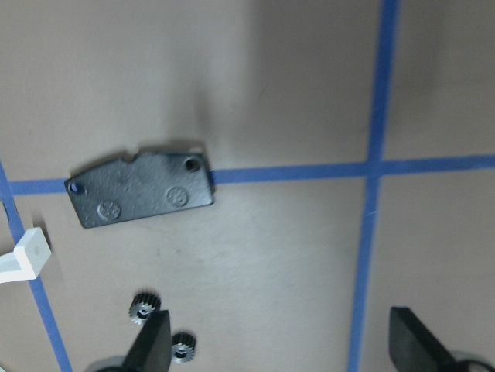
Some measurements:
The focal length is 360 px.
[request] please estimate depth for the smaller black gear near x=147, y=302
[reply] 25.7 cm
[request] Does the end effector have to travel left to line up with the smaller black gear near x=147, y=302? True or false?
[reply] true
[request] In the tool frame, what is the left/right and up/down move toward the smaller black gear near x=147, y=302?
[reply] left by 8.6 cm and down by 3.6 cm
